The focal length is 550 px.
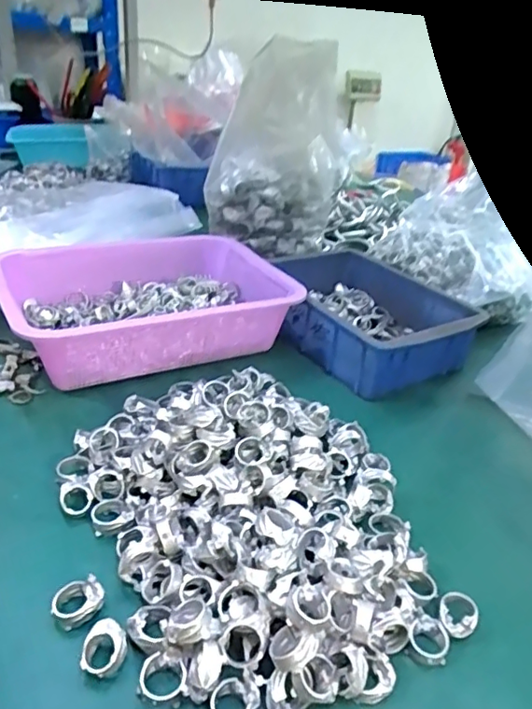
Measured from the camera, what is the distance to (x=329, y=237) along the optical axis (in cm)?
100.6

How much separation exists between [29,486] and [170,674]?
0.187 m

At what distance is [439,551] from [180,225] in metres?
0.562

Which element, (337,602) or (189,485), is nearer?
(337,602)

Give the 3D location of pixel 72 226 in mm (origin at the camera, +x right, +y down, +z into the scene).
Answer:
(-245, -162, 694)

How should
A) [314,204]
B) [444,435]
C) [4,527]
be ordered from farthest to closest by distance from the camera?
1. [314,204]
2. [444,435]
3. [4,527]

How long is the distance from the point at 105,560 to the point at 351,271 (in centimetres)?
51.9

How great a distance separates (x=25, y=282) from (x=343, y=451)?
42.4 cm

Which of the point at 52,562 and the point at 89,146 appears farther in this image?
the point at 89,146

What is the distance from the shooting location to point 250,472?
1.347 ft

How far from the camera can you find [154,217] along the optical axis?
0.770m

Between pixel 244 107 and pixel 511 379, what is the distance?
0.510m

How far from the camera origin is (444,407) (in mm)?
583

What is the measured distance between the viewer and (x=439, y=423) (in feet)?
1.838

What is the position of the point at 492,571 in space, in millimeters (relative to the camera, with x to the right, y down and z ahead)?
(165, 158, 401)

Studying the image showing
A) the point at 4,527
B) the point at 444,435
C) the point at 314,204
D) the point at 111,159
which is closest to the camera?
the point at 4,527

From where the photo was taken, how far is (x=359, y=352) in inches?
21.83

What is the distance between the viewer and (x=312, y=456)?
1.422ft

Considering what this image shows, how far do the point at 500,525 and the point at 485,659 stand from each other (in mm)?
130

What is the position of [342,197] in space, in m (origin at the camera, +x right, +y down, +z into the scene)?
(0.148, -0.307, 1.070)

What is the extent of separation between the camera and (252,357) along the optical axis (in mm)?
629

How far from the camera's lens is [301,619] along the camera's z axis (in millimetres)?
289
